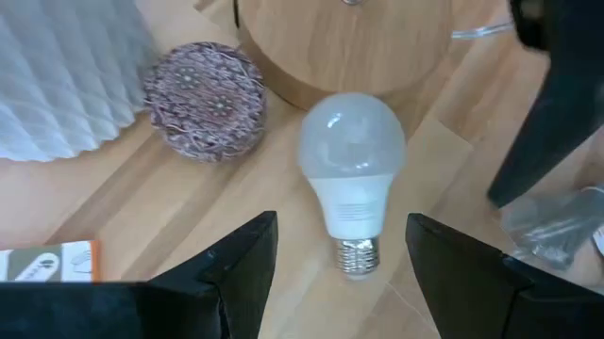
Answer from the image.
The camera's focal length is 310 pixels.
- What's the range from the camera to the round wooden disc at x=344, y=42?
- Somewhere near 19.3 cm.
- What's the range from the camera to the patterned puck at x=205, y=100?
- Somewhere near 15.3 cm.
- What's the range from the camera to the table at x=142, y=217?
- Somewhere near 17.1 cm.
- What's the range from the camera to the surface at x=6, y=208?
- Somewhere near 16.3 cm.
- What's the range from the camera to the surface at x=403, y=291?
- Somewhere near 17.9 cm.
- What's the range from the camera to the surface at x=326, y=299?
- Somewhere near 17.3 cm.
